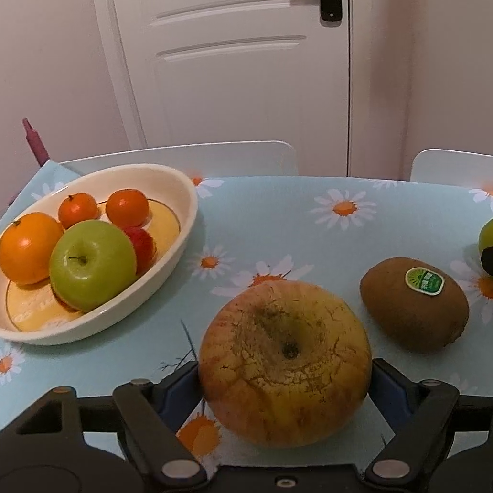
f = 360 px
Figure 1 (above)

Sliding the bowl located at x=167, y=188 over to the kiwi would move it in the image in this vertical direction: down.
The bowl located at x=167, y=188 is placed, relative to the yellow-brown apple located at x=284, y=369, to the left in this shot.
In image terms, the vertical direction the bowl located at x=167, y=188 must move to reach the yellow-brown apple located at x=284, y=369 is down.
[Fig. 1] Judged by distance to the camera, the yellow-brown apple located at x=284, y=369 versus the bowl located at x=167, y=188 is closer.
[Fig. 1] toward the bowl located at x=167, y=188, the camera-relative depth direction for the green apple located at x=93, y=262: farther
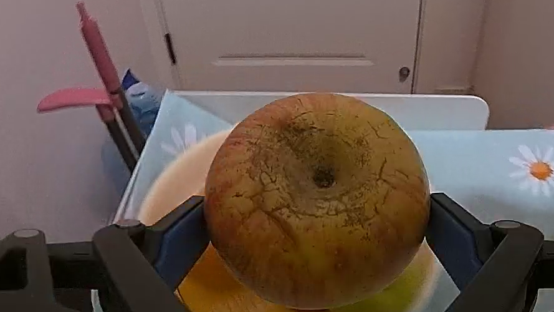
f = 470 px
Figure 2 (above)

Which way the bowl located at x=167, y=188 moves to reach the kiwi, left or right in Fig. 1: right.
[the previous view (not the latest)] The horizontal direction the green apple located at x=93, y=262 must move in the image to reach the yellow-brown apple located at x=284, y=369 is right.
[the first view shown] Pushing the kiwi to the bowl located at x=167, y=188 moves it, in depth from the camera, farther
